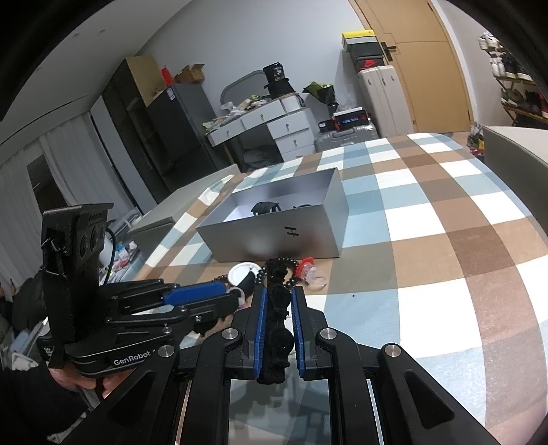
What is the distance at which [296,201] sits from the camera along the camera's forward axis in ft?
0.999

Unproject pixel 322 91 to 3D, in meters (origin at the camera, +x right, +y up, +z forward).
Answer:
(0.375, 1.275, 1.493)

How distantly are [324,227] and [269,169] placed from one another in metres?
0.505

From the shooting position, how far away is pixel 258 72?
5.348 feet

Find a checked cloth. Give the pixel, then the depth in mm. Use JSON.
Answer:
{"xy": [445, 240], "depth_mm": 164}

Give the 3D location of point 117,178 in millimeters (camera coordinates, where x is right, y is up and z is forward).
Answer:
(-2521, 918, 2477)

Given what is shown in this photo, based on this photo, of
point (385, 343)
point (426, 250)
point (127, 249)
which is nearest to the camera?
point (385, 343)

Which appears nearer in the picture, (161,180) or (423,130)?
(423,130)

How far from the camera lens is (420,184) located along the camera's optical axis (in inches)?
10.16

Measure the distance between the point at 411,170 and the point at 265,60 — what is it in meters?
2.140

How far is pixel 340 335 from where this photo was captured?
76 mm

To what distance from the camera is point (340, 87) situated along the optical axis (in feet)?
5.249

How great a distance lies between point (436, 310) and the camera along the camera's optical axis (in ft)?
0.394

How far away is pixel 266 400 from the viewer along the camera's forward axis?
12.0 cm

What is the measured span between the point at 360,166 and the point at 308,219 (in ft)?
0.890

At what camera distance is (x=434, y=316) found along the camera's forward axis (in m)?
0.117

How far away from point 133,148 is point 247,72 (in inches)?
70.13

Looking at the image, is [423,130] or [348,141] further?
[423,130]
